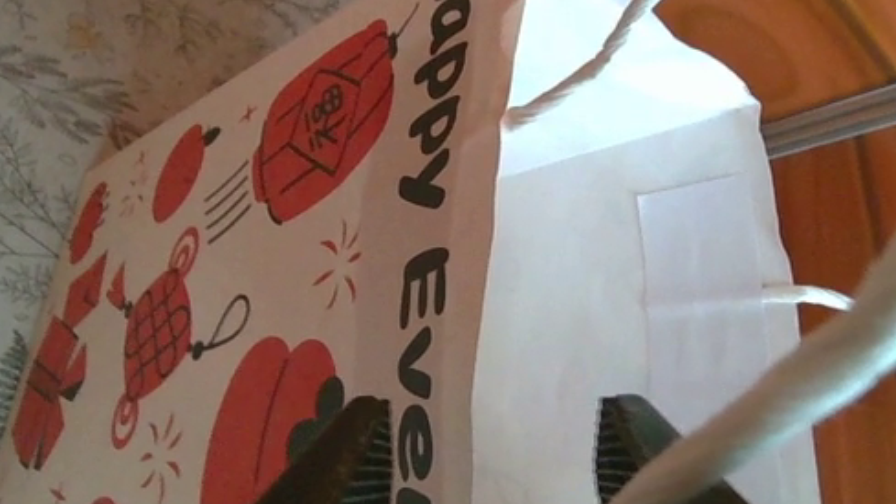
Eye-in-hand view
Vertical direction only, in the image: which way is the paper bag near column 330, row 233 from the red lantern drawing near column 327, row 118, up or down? down
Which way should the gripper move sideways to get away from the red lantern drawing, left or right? right
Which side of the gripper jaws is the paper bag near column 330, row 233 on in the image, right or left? left
